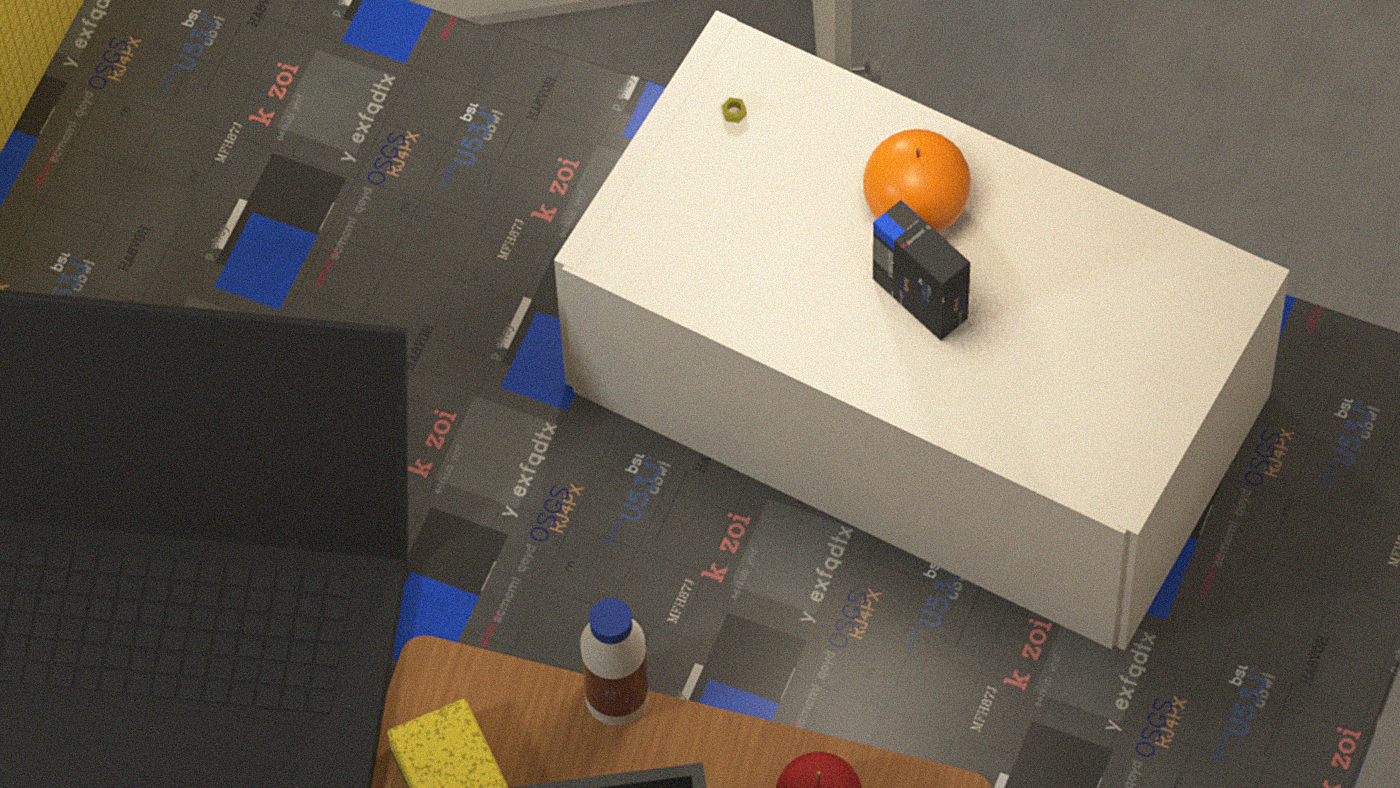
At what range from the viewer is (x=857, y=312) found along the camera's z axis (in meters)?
3.69

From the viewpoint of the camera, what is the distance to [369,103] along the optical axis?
4.00 metres

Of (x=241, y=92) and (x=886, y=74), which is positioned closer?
(x=241, y=92)

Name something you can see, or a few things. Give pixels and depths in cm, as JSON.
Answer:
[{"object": "bottle", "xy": [614, 664], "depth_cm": 364.8}, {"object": "nut", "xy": [732, 104], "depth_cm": 376.6}]

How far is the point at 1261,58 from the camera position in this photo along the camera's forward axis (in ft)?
16.46

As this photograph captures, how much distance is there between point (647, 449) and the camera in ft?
12.61

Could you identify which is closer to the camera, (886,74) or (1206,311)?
(1206,311)

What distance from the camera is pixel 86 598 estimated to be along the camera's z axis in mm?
3777

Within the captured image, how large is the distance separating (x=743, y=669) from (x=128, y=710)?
447 millimetres

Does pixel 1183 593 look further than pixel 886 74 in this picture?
No

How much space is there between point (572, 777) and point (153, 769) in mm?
302

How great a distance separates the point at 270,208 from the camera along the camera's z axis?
3.95 m

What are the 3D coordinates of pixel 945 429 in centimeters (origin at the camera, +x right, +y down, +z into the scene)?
(17.3, 2.5, 363.8)

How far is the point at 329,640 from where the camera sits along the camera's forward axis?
12.323ft

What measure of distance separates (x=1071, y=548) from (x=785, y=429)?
0.23 metres

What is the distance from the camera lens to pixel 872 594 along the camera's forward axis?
12.408ft

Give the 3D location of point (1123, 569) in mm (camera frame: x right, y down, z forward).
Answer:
(300, 124, 3649)

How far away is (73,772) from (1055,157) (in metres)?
1.57
